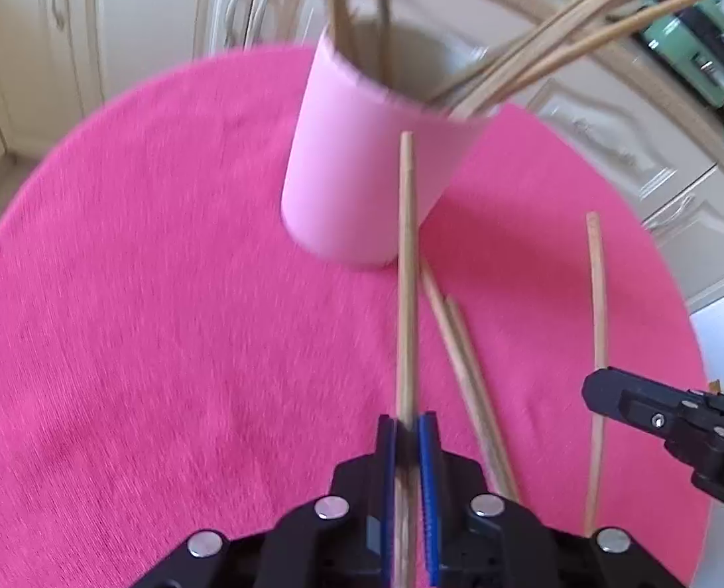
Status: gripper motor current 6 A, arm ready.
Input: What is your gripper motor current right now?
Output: It's 6 A.
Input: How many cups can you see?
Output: I can see one cup.
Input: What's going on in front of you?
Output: My gripper is holding a thin wooden stick upright in the view, over a rounded surface covered in bright pink cloth. A pale pink cup with more sticks stands near the far side, and other sticks lie on the cloth. Another black gripper reaches in from the right, and there are cream cabinets in the background.
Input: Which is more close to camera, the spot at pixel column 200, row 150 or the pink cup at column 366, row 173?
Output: pink cup at column 366, row 173
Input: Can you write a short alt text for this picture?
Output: A robot gripper holds a thin wooden stick above a round, pink-covered surface with a container of more sticks.
